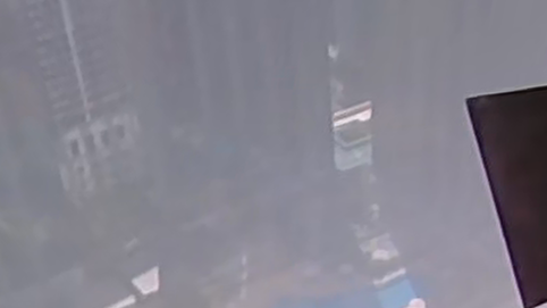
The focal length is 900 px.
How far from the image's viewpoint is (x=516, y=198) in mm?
577

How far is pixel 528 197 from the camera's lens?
1.888ft

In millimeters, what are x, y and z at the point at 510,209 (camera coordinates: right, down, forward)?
(151, 35, 576)

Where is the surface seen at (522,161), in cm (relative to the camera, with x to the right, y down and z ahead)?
(15.9, 0.5, 58.1)

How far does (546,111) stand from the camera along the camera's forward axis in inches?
22.91

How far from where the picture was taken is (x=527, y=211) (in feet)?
1.882

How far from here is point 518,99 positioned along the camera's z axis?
0.589 metres

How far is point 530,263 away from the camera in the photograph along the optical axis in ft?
1.859

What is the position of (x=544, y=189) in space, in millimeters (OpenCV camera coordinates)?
(171, 22, 574)

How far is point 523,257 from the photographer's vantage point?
0.569 metres

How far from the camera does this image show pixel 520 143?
0.584m

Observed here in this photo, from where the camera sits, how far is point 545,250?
566 mm
